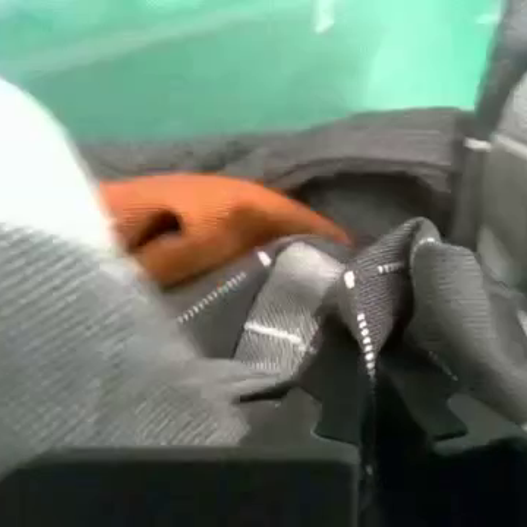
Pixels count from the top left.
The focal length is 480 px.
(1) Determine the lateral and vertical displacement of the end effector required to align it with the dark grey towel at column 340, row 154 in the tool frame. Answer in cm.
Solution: 0.6 cm to the left, 4.2 cm up
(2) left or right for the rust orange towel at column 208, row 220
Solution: left
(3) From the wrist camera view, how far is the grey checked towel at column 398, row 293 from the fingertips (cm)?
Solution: 1.7 cm
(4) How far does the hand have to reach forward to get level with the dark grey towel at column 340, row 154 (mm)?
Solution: 11 mm
